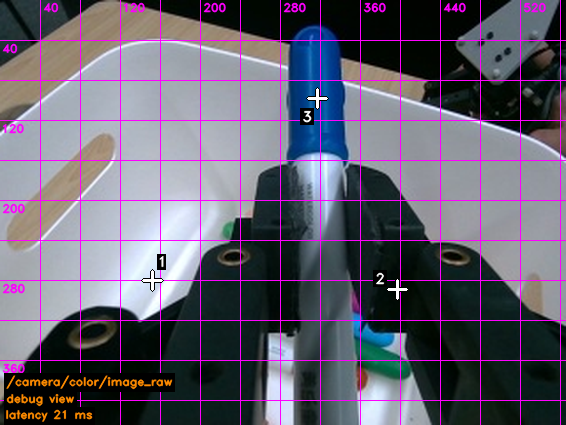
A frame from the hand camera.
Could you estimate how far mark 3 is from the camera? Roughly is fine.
roughly 4 inches

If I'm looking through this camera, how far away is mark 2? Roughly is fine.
roughly 3 inches

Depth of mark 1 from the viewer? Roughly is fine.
roughly 11 inches

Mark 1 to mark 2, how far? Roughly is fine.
roughly 9 inches

